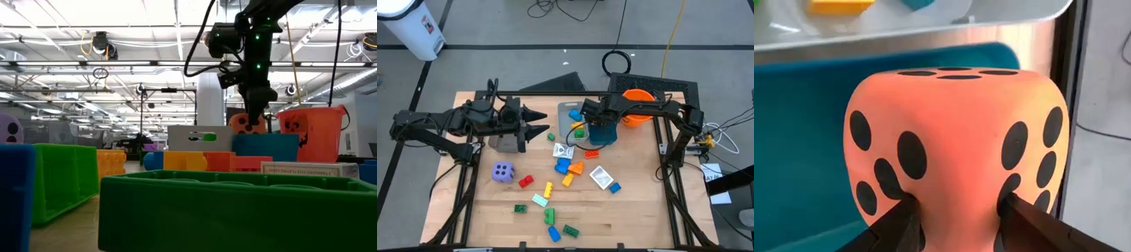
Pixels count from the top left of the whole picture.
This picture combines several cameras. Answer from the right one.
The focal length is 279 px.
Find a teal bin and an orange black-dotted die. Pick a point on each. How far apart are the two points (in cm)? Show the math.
Teal bin: at (757, 163), depth ≈ 16.5 cm
Orange black-dotted die: at (955, 168), depth ≈ 8.4 cm
Gap across the image ≈ 11.1 cm
Depth gap = 16.5 - 8.4 = 8.1 cm
Total distance = √(gap across the image² + depth gap²) = √(11.1² + 8.1²) = 13.7 cm
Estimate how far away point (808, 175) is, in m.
0.182
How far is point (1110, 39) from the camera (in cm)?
143.2
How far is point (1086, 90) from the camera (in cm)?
146.4
